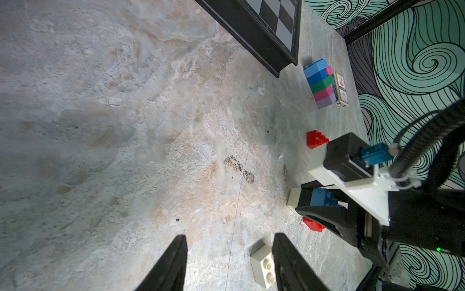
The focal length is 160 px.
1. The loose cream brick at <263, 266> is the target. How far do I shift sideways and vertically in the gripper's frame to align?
right 41 mm / down 119 mm
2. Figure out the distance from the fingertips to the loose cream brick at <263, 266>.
approx. 137 mm
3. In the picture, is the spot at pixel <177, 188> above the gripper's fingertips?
yes
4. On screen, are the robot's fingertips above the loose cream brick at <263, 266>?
yes
